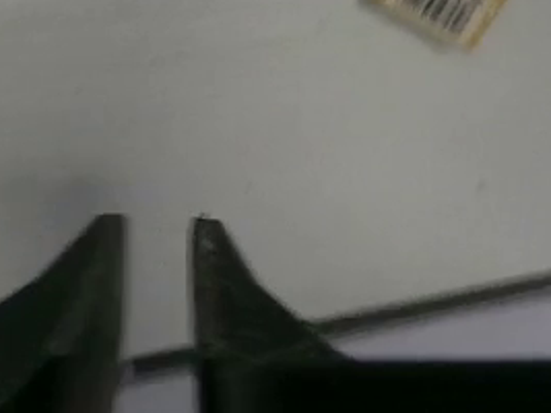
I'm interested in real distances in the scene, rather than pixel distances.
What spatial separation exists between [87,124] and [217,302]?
0.126 m

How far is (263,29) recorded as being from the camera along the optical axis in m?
0.215

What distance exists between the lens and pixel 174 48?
0.691ft

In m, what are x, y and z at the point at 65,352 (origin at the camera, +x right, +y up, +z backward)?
(-0.022, -0.015, -0.084)

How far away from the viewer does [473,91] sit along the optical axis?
0.240 m

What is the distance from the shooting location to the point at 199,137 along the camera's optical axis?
0.224 m

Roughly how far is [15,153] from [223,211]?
0.203 feet

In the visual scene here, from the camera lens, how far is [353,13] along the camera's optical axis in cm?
22.0

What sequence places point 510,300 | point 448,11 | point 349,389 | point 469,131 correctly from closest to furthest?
1. point 349,389
2. point 448,11
3. point 469,131
4. point 510,300

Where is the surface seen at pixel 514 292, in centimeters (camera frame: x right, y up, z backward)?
(7.8, -2.8, -27.8)

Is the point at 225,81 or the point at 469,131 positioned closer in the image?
the point at 225,81

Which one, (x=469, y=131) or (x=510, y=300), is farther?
(x=510, y=300)

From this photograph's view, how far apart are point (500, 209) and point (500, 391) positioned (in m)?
0.233

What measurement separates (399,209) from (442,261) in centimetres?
2.6

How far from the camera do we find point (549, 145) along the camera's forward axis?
0.838 feet

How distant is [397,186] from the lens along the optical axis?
0.248 metres

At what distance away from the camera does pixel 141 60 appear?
210mm

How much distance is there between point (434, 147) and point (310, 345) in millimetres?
165

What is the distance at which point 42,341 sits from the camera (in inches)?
3.41

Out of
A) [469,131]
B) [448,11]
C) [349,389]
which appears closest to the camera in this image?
[349,389]

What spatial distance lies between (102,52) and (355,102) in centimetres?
7.3

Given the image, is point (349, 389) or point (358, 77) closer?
point (349, 389)

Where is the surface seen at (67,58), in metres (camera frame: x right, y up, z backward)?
(-0.054, 0.038, -0.205)
